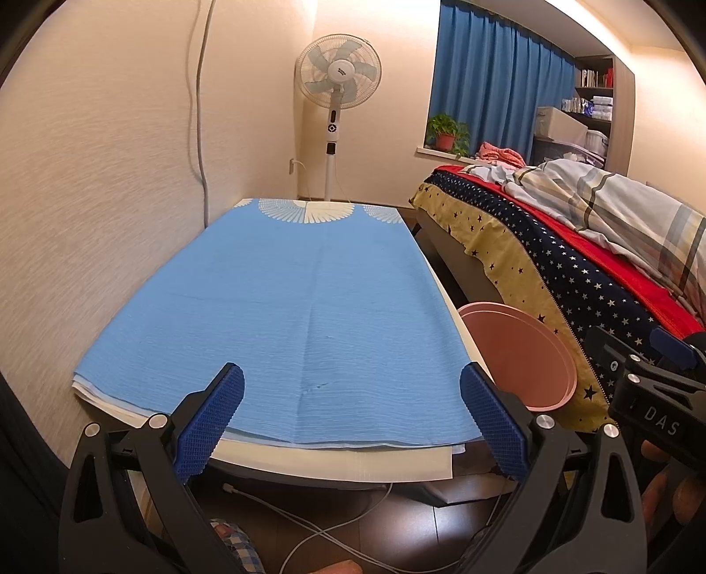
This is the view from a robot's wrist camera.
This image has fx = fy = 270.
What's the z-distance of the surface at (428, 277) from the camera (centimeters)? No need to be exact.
About 43 centimetres from the camera.
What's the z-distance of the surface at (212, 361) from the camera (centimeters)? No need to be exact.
About 26 centimetres from the camera.
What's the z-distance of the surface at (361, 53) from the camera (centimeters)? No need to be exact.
About 99 centimetres from the camera.
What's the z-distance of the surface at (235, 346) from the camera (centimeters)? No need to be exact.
About 28 centimetres from the camera.
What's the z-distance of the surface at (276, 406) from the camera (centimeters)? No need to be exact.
About 23 centimetres from the camera.
